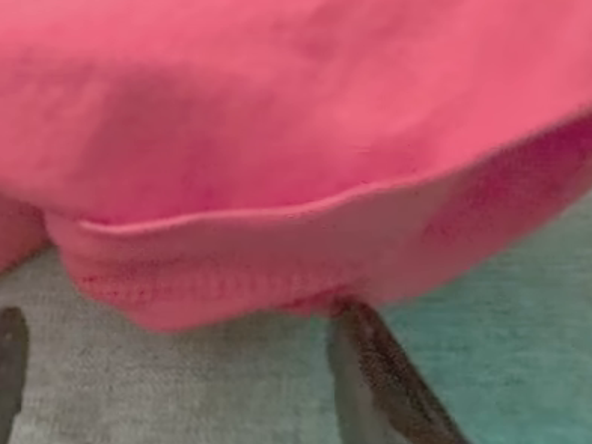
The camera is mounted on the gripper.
3D distance between the spot at (x=309, y=208) and the spot at (x=360, y=298) (millimeters)	25
3D distance between the spot at (x=29, y=104) and the spot at (x=440, y=65) (millimeters)	51
3D distance between the spot at (x=505, y=313) and the spot at (x=390, y=283) (millimeters)	27
the spot at (x=29, y=104) distance from lens (millimeters)	93
camera range to the spot at (x=360, y=298) (millimeters)	105
